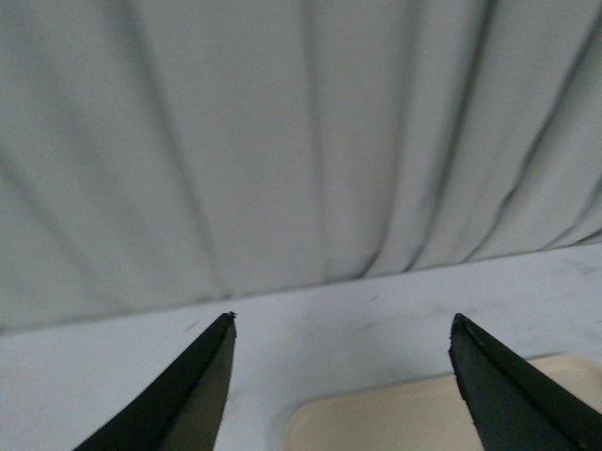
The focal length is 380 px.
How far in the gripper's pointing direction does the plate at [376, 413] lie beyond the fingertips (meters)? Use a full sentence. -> Only counting the approach direction, the plate at [376, 413] is forward of the fingertip plane by 0.137 meters.
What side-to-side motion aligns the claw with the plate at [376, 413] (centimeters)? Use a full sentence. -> The TCP must translate sideways to align with the plate at [376, 413], by 6.2 centimeters right.
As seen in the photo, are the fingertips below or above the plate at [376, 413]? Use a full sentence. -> The fingertips appear above the plate at [376, 413] in the photo.
